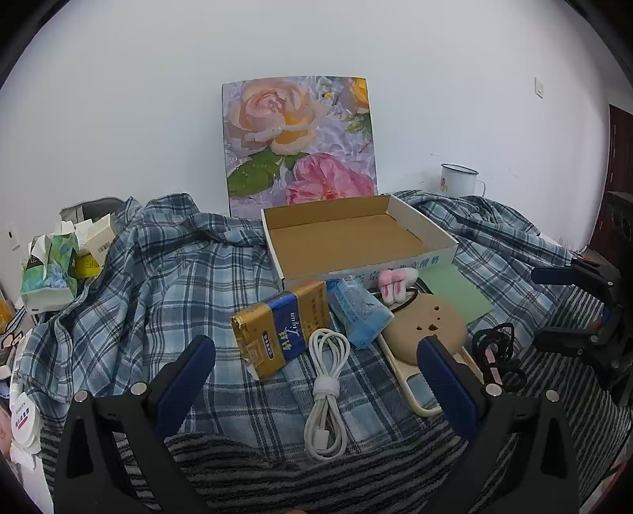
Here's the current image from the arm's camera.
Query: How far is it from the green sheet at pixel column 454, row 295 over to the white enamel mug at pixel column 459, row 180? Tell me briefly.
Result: About 38.6 cm.
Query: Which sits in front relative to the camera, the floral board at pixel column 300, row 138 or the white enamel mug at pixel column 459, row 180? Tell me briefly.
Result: Going with the floral board.
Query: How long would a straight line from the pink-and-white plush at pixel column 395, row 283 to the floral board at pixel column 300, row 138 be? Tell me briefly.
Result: 33.3 cm or so.
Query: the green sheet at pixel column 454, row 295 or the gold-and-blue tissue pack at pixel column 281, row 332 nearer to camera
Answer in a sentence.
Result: The gold-and-blue tissue pack is nearer.
